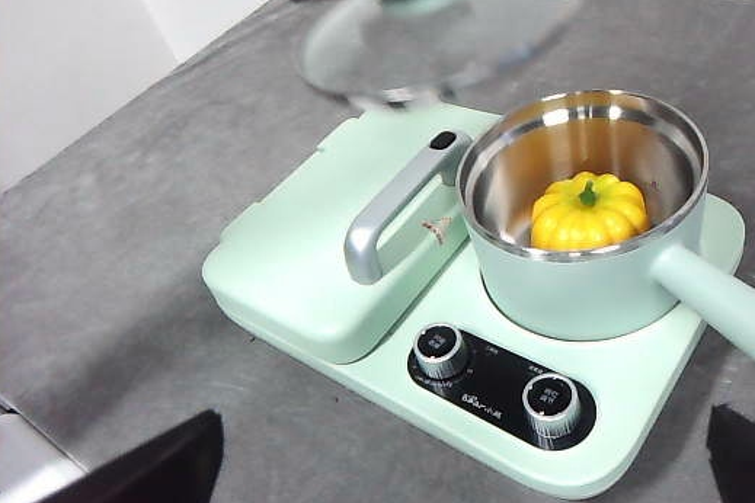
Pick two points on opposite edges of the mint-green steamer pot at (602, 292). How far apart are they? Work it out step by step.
Actual size ≈ 14.1 cm
Edges: (505, 313), (702, 207)
Size in the image = √((702 - 505)² + (313 - 207)²) = 224 px
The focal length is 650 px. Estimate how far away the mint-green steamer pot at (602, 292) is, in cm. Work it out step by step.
Depth = focal length × actual size / size in the image = 650 × 14.1 / 224 = 40.9 cm
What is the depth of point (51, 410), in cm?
55.9
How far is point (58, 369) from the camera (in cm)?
58.9
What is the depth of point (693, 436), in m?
0.428
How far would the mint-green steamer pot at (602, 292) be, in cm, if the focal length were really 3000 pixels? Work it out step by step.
Depth = focal length × actual size / size in the image = 3000 × 14.1 / 224 = 188.8 cm
